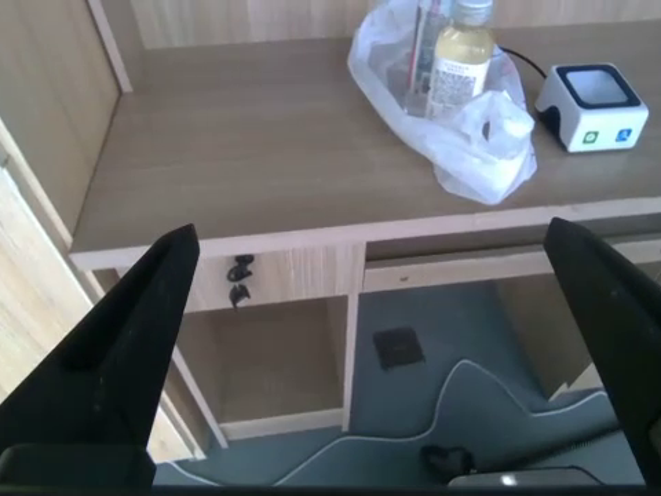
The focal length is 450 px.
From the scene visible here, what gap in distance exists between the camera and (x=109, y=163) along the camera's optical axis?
1.849 feet

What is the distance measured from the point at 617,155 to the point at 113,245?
63.1 centimetres

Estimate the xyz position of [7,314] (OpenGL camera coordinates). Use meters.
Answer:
(-0.371, -0.077, -0.513)

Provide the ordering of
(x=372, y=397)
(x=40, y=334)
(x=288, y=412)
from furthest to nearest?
1. (x=372, y=397)
2. (x=288, y=412)
3. (x=40, y=334)

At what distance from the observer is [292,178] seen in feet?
1.812

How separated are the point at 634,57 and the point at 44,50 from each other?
885 mm

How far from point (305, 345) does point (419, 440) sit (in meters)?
0.332

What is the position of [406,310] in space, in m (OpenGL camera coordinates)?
(0.203, -0.171, -1.220)

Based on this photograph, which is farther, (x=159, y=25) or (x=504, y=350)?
(x=504, y=350)

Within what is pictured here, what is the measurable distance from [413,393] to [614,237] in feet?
1.974

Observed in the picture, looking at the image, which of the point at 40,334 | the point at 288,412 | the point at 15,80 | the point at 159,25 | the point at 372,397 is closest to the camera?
the point at 15,80

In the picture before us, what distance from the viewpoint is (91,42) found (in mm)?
585

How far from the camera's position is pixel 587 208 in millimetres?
540

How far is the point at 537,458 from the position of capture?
999mm

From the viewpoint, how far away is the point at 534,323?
1.102m

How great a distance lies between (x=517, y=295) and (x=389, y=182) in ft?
2.515

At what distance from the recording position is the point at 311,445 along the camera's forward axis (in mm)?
992

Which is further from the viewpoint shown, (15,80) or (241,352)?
(241,352)

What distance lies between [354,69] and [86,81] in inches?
13.61

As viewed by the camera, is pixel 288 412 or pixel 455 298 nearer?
pixel 288 412

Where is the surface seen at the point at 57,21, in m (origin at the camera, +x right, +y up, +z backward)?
(-0.298, 0.247, -0.495)

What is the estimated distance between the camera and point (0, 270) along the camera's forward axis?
46.6cm

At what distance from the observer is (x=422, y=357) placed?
3.727ft
